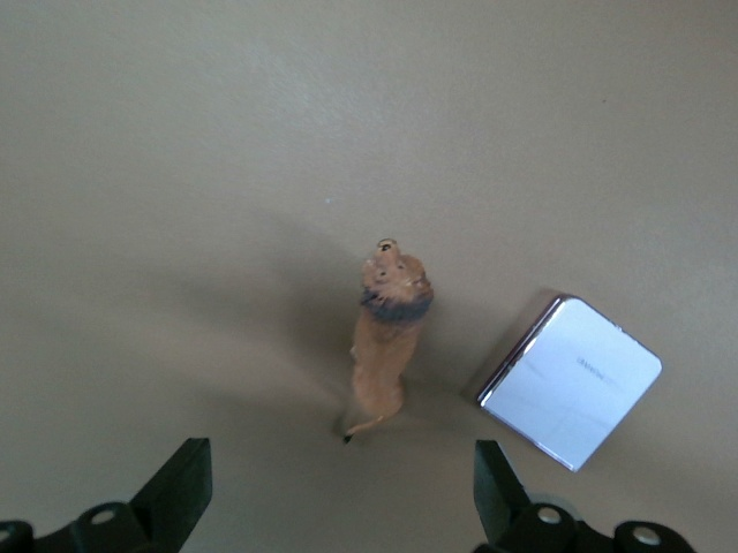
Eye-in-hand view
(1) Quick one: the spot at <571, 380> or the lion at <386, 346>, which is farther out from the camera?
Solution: The spot at <571, 380>
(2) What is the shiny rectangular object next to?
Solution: It is next to a toy lion.
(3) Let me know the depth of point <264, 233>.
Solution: 266 millimetres
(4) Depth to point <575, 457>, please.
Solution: 292 millimetres
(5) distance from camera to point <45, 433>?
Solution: 288 millimetres
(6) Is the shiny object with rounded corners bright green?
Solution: No, it is silver.
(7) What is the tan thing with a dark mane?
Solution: a toy lion figurine
